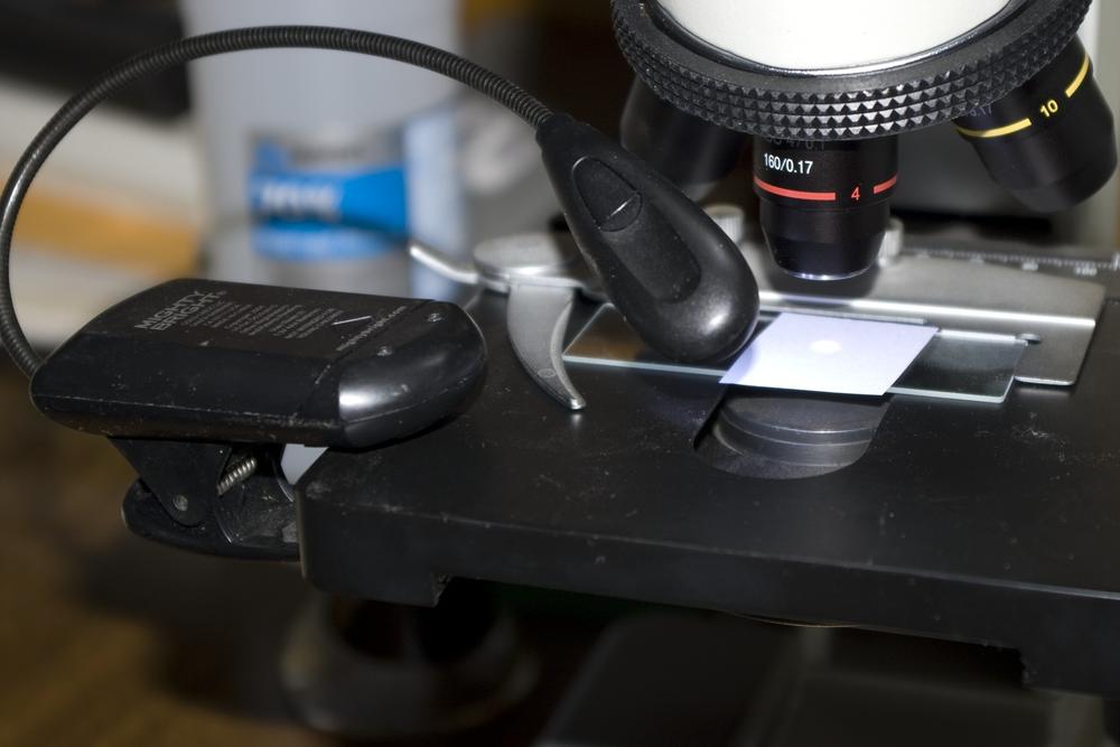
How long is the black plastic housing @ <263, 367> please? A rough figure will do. 7 centimetres
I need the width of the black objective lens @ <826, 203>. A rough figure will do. 2 centimetres
